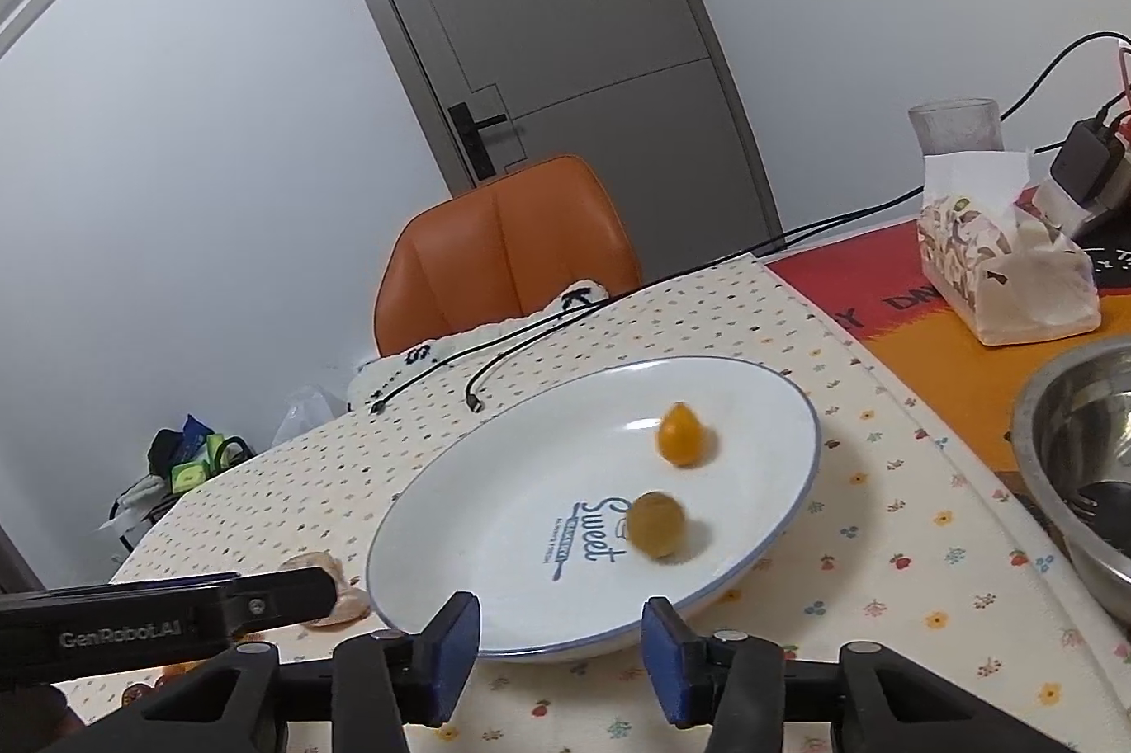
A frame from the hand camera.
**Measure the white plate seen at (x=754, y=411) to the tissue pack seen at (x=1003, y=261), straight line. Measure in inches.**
6.8 inches

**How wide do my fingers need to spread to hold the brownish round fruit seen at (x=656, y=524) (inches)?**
1.0 inches

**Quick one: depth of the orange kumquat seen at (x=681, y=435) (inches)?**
11.1 inches

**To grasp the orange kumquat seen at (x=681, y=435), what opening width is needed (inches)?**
1.0 inches

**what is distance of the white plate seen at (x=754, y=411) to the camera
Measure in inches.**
10.7 inches

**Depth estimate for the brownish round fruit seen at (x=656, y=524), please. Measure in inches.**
9.5 inches

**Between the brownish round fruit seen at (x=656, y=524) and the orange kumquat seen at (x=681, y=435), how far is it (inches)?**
2.3 inches

